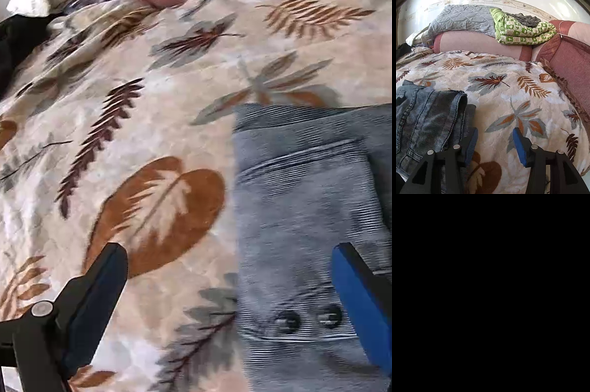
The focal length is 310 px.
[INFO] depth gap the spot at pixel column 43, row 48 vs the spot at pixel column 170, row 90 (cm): 30
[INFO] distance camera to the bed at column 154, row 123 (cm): 35
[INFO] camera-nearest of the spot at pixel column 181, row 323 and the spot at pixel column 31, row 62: spot at pixel column 181, row 323
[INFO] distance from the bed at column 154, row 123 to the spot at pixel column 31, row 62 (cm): 55
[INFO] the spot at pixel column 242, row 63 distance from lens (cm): 35
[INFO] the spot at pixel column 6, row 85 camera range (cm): 63
